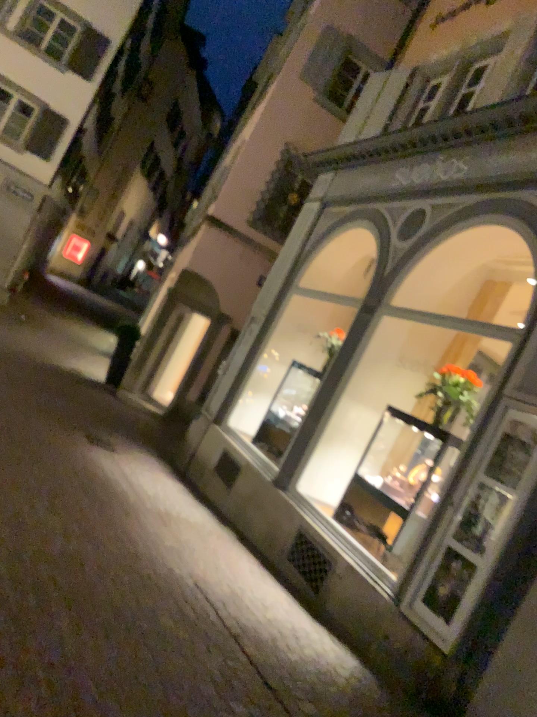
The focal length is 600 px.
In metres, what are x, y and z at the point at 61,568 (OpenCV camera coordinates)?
(-1.14, 1.20, 3.33)

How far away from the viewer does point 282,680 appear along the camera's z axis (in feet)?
10.5

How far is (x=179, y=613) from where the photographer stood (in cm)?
347

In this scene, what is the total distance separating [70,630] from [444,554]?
2.41 m

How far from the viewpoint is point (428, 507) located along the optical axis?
4543 millimetres

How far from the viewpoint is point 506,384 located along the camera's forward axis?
13.4 feet

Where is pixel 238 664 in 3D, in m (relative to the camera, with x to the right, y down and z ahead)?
(-0.16, 1.65, 3.18)

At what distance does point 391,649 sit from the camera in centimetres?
388

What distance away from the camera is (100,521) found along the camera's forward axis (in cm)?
447

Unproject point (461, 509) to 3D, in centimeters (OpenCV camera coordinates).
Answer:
(128, 105, 396)

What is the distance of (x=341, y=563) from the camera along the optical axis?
15.5 feet

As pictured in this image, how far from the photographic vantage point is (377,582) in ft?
14.3

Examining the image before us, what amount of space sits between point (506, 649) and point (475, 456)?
3.85ft

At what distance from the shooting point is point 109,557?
3.82 meters
